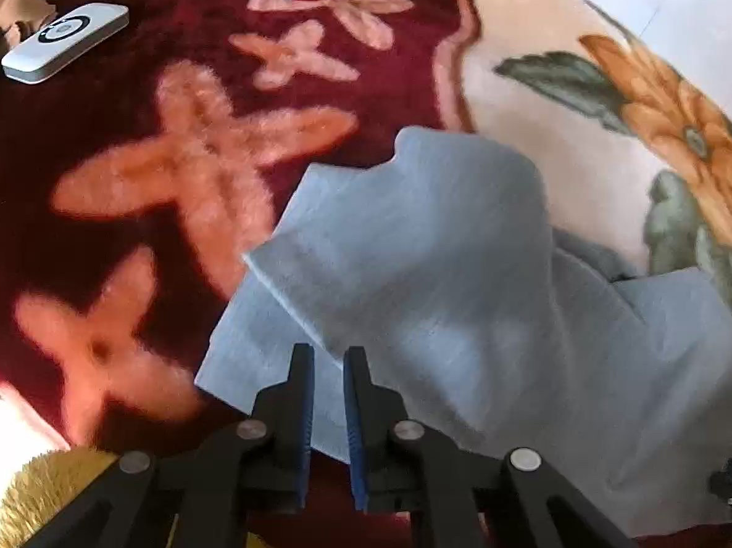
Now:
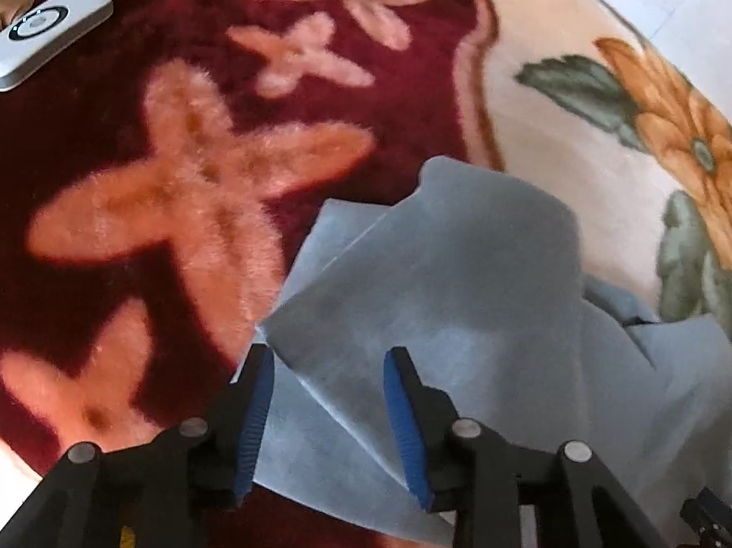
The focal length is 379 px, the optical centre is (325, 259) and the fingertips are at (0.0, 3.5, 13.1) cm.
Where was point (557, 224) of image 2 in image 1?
[521, 176]
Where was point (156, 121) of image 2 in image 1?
[167, 107]
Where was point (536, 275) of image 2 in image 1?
[503, 218]
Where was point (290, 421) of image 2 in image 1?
[273, 347]
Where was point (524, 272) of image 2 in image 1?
[491, 215]
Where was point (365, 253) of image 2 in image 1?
[343, 206]
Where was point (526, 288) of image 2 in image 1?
[494, 229]
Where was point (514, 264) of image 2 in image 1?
[482, 212]
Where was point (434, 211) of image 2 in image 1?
[406, 170]
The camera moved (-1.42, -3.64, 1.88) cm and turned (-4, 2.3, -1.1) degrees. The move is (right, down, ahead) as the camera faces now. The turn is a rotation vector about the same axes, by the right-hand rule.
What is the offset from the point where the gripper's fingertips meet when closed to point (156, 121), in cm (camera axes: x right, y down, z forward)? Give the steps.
Match in image 1: (167, 107)
Lens distortion: too large to triangulate
Estimated depth ≈ 17.4 cm
Right of the camera ≈ -8.8 cm
Down from the camera ≈ -7.2 cm
Offset = (right, down, depth) - fingertips = (-8.8, -7.2, 17.4) - (0.0, 3.5, 13.1) = (-8.8, -10.7, 4.3) cm
Between the fingers? no
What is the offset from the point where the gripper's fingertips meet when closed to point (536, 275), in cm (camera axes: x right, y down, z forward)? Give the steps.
Match in image 1: (503, 218)
Lens distortion: large, but it mostly cancels out here
Corrected for the turn = (503, 218) rotated by (4, -2.3, 1.1) degrees = (487, 195)
Disparity in y = 195 - 275 = -80 px
Pixels from centre = 195 - 259 = -64 px
Depth = (focal length × move down - pixels from centre × move ahead) / disparity = (379 × (-3.64) - (-64) × 1.88) / (-80) = (-1379.56 - (-120.32)) / (-80) = -1259.24 / (-80) = 15.7 cm
Right of the camera ≈ 9.8 cm
Down from the camera ≈ 0.8 cm
Offset = (right, down, depth) - fingertips = (9.8, 0.8, 15.7) - (0.0, 3.5, 13.1) = (9.8, -2.7, 2.6) cm
Between the fingers? no
